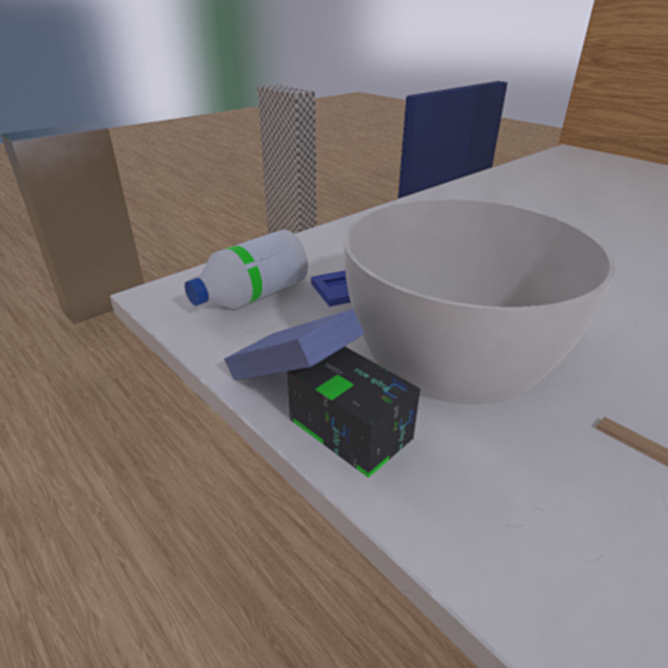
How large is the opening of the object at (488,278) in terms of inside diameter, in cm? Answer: 24
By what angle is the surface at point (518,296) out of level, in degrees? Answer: 68
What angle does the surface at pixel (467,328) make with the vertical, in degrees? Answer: 5
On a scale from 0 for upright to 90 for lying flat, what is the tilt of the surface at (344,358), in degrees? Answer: 90
